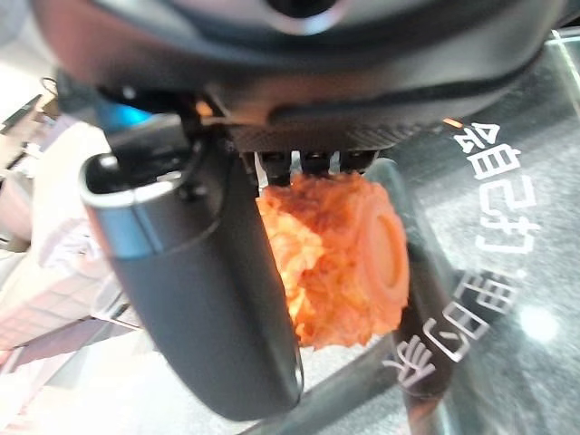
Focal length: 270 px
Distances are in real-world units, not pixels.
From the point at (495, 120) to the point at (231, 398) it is 0.217 m.
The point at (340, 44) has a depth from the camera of 0.040 m.
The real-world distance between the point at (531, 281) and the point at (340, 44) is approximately 0.145 m.
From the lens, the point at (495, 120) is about 0.177 m away.
